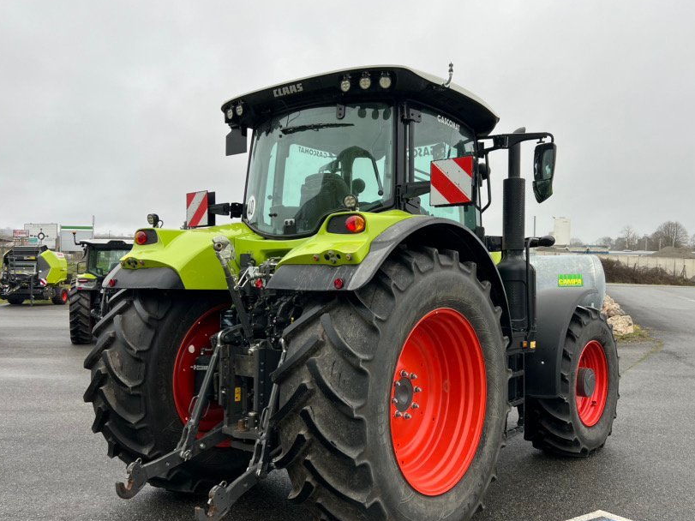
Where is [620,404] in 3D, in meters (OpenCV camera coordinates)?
(3.01, 1.59, 6.52)

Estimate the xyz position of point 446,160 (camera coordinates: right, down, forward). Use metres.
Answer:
(0.55, -0.55, 3.35)

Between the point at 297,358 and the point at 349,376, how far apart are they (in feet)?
0.75

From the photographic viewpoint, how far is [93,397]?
329 cm

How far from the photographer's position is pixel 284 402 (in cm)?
251

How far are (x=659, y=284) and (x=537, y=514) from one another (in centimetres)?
4402

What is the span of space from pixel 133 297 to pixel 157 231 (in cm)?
42

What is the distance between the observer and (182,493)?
3.69 m

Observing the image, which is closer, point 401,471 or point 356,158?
point 401,471

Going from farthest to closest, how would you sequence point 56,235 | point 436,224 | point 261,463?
point 56,235 → point 436,224 → point 261,463

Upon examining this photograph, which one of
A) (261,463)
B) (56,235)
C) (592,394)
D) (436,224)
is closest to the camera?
(261,463)

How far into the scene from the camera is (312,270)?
2674 millimetres

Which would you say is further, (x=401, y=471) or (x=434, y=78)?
(x=434, y=78)

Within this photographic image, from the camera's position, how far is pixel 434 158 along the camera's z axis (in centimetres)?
384

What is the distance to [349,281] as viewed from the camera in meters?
2.54

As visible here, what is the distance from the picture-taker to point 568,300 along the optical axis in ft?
14.7

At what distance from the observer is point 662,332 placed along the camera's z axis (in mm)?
13811

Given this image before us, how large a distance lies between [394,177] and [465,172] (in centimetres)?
41

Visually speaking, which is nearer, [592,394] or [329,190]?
[329,190]

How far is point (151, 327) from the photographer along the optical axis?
131 inches

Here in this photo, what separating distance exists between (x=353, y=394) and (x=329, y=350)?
21 cm

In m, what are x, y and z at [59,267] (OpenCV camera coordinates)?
(-10.87, 0.28, 23.25)

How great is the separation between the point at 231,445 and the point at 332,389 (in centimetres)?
92
